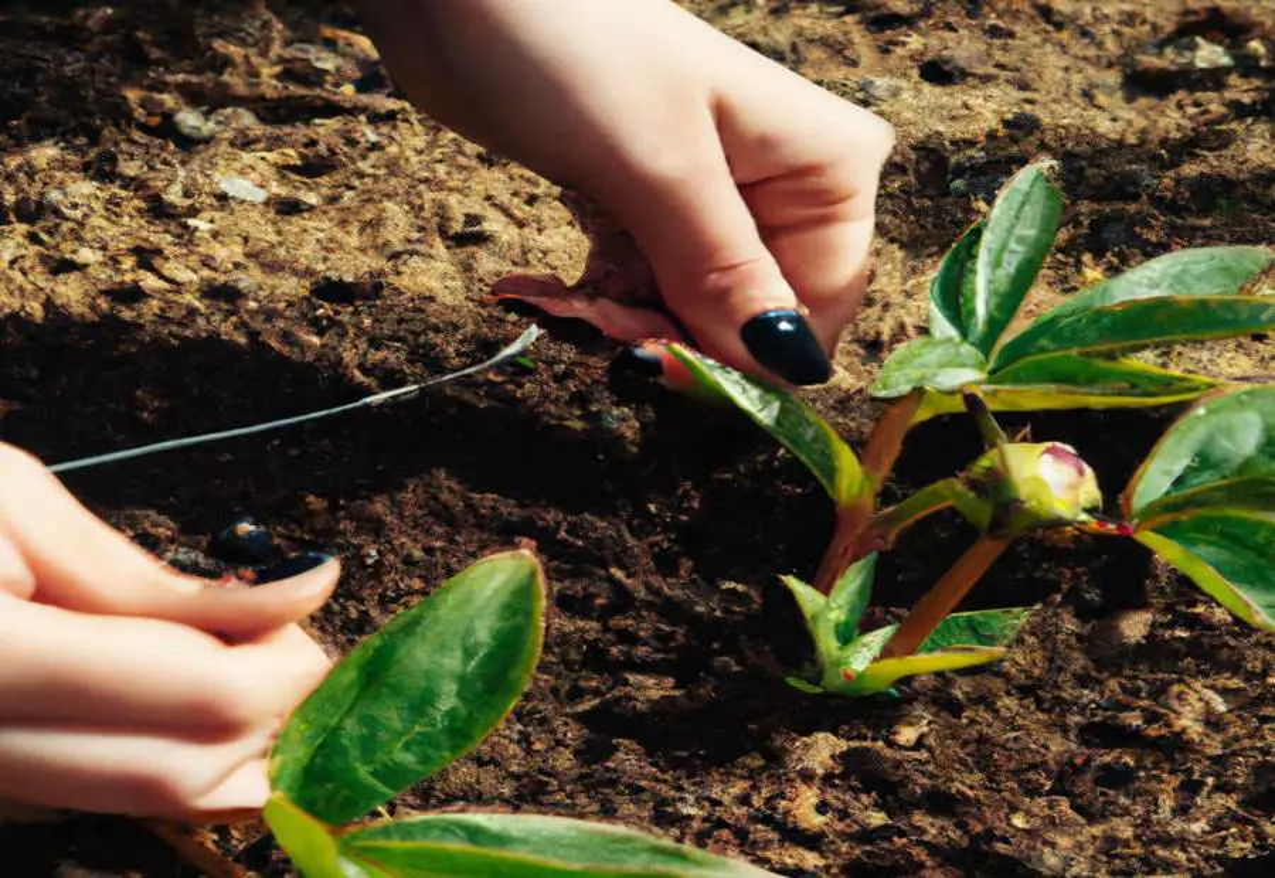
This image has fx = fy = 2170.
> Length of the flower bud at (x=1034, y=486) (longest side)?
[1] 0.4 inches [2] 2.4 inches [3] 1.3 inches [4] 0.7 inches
[3] 1.3 inches
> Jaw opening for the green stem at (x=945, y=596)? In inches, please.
0.3 inches.
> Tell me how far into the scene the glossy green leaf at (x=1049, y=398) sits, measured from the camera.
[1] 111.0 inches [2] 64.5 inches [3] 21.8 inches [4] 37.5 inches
[3] 21.8 inches
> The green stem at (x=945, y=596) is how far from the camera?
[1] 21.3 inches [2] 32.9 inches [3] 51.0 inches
[1] 21.3 inches
